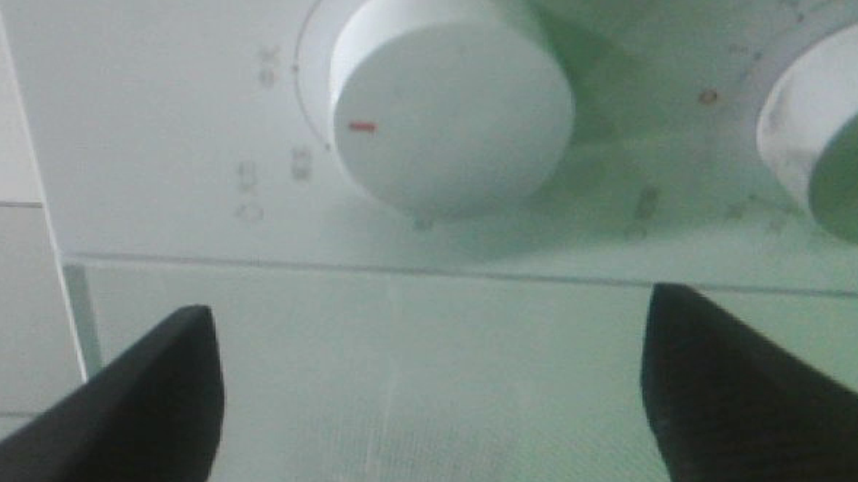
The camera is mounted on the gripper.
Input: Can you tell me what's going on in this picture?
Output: It's a blurry close-up of a white appliance-like panel with two pale knobs and faint printed markings, with two dark gripper fingers at the bottom corners.
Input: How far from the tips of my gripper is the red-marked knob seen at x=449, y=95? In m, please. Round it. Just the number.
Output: 0.04
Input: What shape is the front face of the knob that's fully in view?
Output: Round, like a disc
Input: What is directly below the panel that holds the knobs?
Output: A pale, greenish glass-like surface is below the panel.
